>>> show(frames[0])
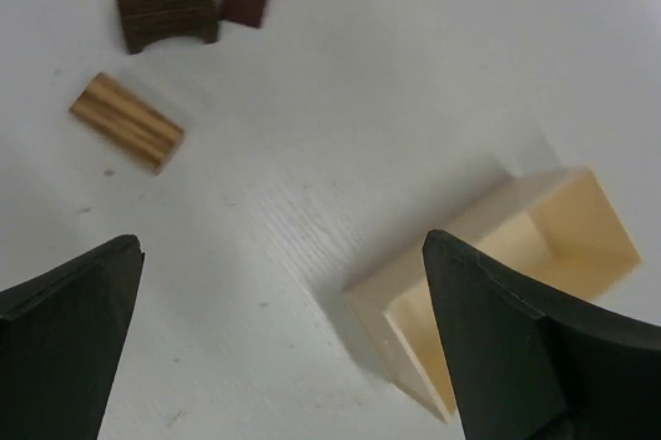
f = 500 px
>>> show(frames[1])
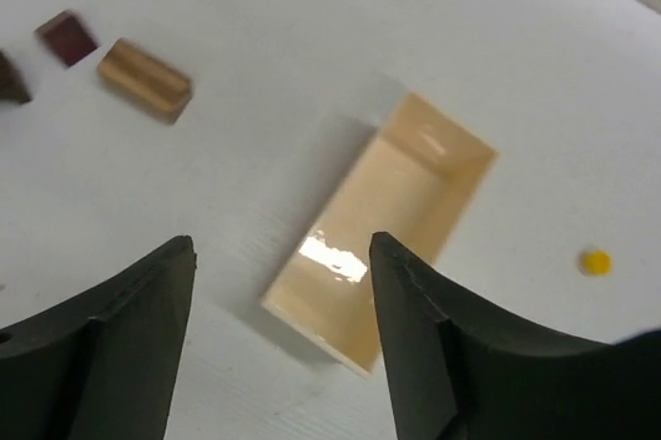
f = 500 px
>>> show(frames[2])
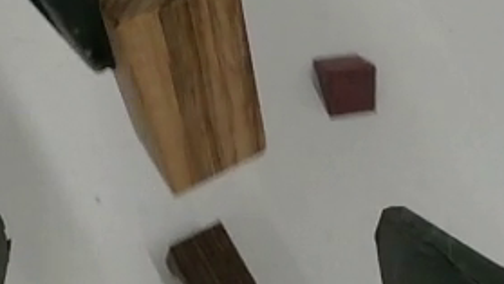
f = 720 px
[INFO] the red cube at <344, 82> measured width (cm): 3.6
